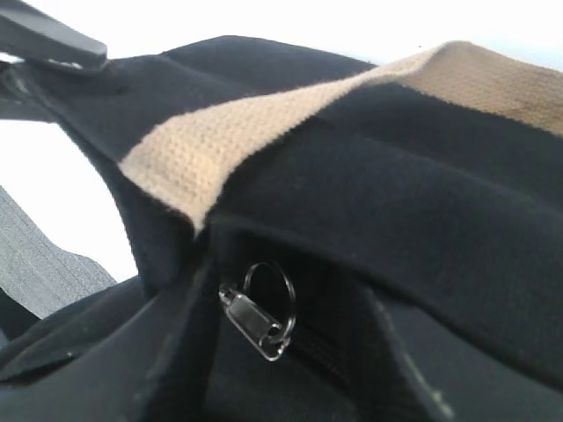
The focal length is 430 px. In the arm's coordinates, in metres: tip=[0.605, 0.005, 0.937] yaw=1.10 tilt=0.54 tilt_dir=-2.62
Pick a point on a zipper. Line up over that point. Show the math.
Zipper: at (265, 321)
Spot straight below the gripper: (279, 285)
Offset right in the image ≈ 0.002 m
Offset up in the image ≈ -0.006 m
Image right, in the arm's axes = (cos(yaw), sin(yaw)) = (cos(1.10), sin(1.10)) = (0.454, 0.891)
Image up, in the arm's axes = (-sin(yaw), cos(yaw)) = (-0.891, 0.454)
Move = offset right · image right + offset up · image up = 0.002 · (0.454, 0.891) + (-0.006) · (-0.891, 0.454) = (0.006, -0.001) m
New position = tip + move = (0.605, 0.005) + (0.006, -0.001) = (0.611, 0.004) m
Length of the move = √(0.006² + (-0.001)²) = 0.006 m
Lined up already (within 0.02 m)? 0.006 < 0.02, so yes
